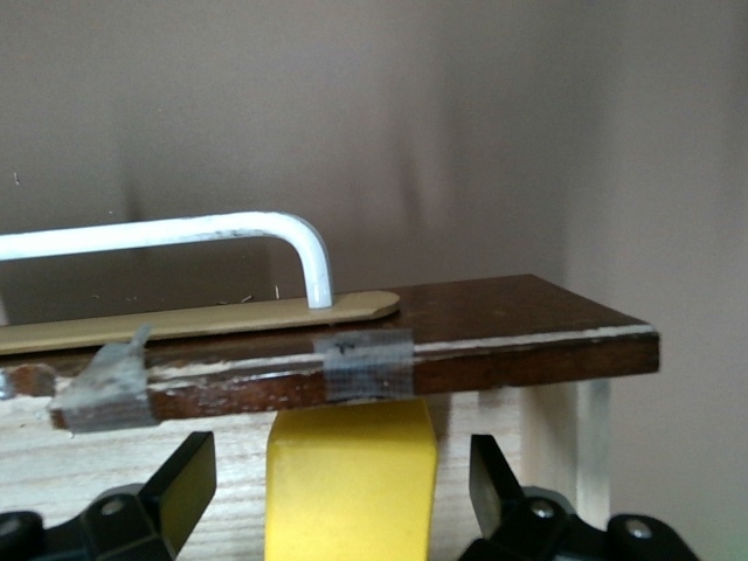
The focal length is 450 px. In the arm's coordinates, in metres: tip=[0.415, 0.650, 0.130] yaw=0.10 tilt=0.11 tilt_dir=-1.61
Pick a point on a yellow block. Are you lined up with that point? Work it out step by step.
Yellow block: at (352, 468)
Where the gripper would land: (347, 446)
Error right in the picture ≈ 0.004 m
Error up in the picture ≈ 0.011 m (measured parallel to the ground, though from here the point appears below the landing spot)
Picture right, in the arm's axes = (cos(yaw), sin(yaw)) = (cos(0.10), sin(0.10)) = (0.995, 0.100)
Picture up, in the arm's axes = (-sin(yaw), cos(yaw)) = (-0.100, 0.995)
Move = error right × picture right + error up × picture up = 0.004 × (0.995, 0.100) + 0.011 × (-0.100, 0.995) = (0.003, 0.011) m
Target = tip + move = (0.415, 0.650) + (0.003, 0.011) = (0.418, 0.661) m
Length of the move = √(0.003² + 0.011²) = 0.011 m
Lined up (within 0.02 m)? 0.011 < 0.02, so yes
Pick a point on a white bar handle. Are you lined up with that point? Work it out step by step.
White bar handle: at (292, 228)
Where the gripper would land: (347, 446)
Error right in the picture ≈ -0.013 m
Error up in the picture ≈ 0.081 m
Picture right, in the arm's axes = (cos(yaw), sin(yaw)) = (cos(0.10), sin(0.10)) = (0.995, 0.100)
Picture up, in the arm's axes = (-sin(yaw), cos(yaw)) = (-0.100, 0.995)
Move = error right × picture right + error up × picture up = -0.013 × (0.995, 0.100) + 0.081 × (-0.100, 0.995) = (-0.021, 0.079) m
Target = tip + move = (0.415, 0.650) + (-0.021, 0.079) = (0.394, 0.729) m
Length of the move = √((-0.021)² + 0.079²) = 0.082 m
Lined up (within 0.02 m)? 0.082 ≥ 0.02, so no
